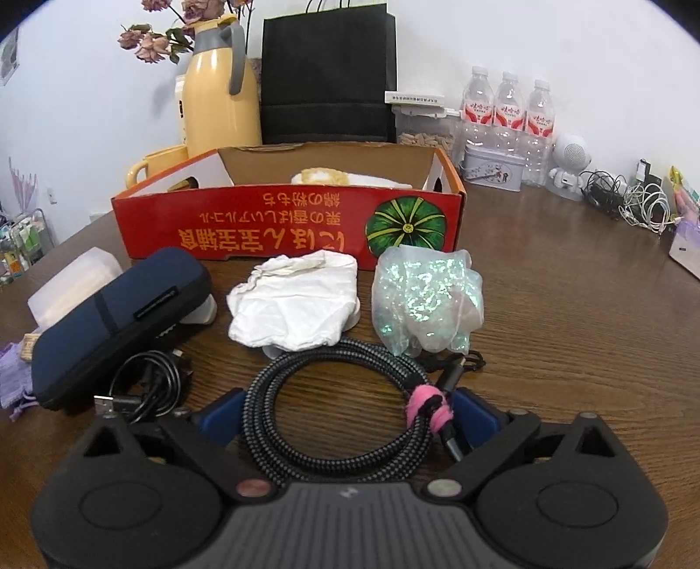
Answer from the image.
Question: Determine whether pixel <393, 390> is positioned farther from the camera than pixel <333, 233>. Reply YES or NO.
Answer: NO

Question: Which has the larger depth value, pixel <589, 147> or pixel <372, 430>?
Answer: pixel <589, 147>

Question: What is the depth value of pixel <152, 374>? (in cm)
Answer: 14.8 centimeters

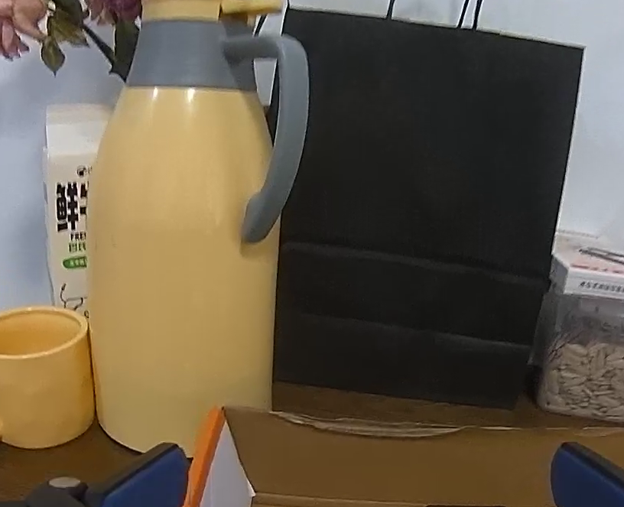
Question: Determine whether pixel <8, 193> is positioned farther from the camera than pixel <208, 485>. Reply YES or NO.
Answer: YES

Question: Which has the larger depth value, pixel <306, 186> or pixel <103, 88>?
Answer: pixel <103, 88>

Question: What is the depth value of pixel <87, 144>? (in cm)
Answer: 43.6 centimeters

